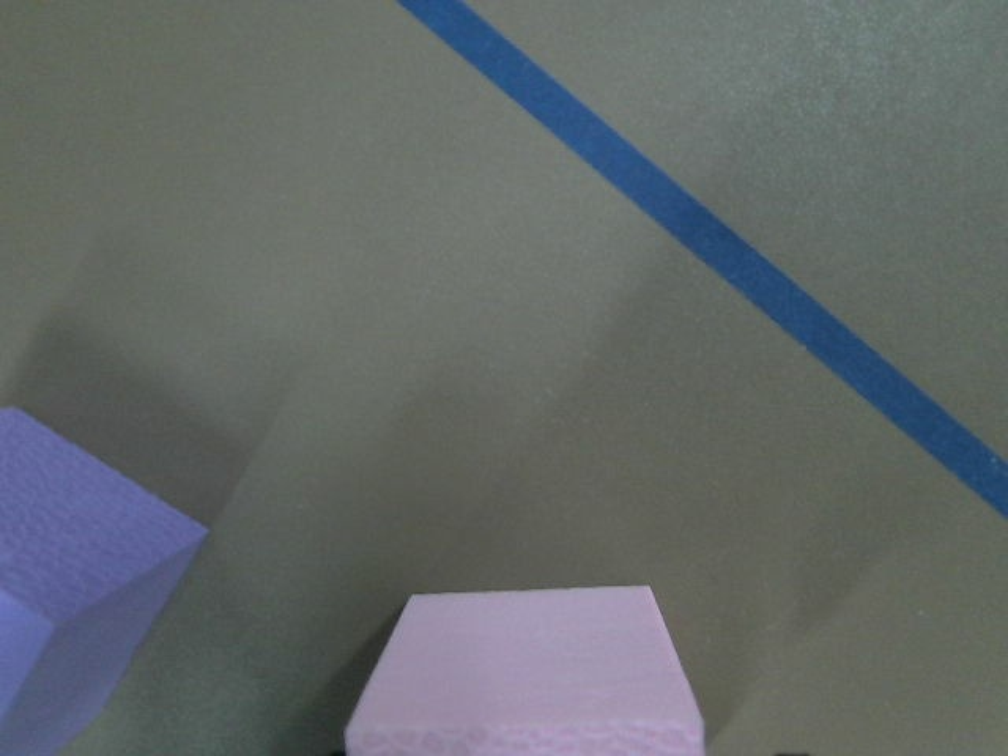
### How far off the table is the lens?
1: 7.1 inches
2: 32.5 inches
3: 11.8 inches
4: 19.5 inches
1

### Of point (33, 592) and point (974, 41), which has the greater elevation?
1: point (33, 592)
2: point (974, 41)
1

